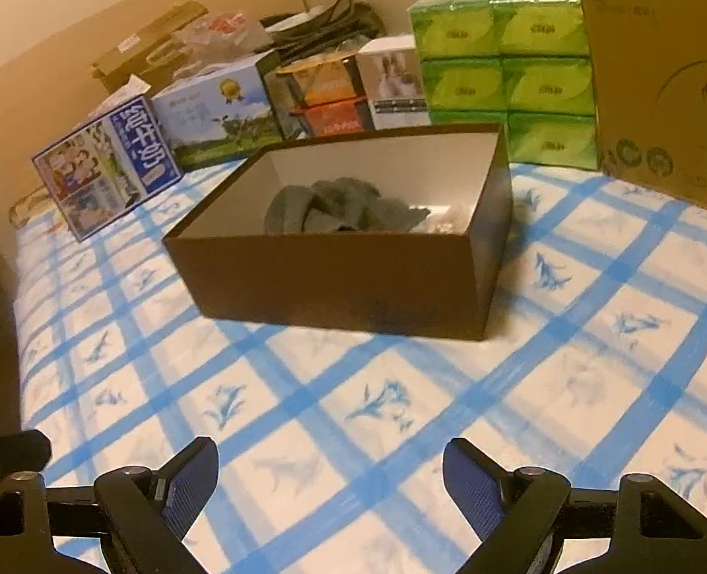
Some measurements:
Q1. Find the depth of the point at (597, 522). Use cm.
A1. 7.9 cm.

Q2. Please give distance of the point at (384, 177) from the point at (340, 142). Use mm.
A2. 75 mm.

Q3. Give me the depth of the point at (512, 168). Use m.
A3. 0.683 m.

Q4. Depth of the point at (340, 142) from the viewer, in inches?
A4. 25.1 in.

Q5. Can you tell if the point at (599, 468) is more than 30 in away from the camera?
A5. No.

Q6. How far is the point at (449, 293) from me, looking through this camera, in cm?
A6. 41.7 cm.

